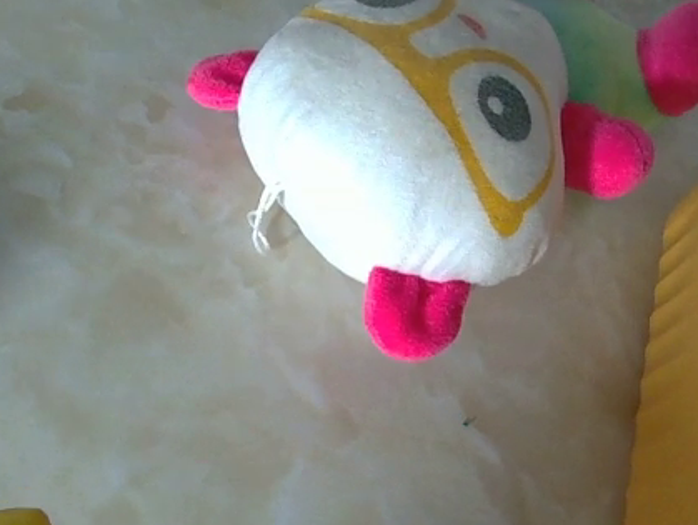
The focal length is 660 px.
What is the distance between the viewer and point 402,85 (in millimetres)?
193

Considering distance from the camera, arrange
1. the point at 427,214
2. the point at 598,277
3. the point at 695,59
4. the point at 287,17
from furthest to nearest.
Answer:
the point at 287,17, the point at 598,277, the point at 695,59, the point at 427,214

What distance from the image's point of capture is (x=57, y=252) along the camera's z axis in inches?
9.06

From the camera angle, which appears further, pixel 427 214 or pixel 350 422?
pixel 350 422

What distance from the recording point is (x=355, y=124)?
0.193 m

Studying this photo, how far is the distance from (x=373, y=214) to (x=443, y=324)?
1.66 inches

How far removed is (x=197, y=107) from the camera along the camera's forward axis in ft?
0.897

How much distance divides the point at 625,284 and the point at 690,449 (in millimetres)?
102

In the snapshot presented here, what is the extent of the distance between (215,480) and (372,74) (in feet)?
0.441

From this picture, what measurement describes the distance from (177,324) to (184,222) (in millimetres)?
41

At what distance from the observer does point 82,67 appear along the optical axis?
269 millimetres

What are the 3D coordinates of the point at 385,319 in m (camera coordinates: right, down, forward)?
(0.012, 0.018, 0.203)

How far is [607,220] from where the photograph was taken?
30.0cm

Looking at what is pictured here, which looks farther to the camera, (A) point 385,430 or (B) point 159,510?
(A) point 385,430

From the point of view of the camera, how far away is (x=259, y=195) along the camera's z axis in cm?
26.1

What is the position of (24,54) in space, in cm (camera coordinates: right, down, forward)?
(-12.7, -8.1, 26.5)

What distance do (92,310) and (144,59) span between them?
114mm

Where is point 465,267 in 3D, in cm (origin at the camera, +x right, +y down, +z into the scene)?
(3.7, 0.2, 20.6)

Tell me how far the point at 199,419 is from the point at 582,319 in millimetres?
160

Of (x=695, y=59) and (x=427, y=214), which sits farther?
(x=695, y=59)

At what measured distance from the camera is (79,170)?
24.7 centimetres

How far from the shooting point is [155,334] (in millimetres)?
225

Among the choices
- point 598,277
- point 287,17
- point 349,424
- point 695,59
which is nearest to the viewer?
point 349,424
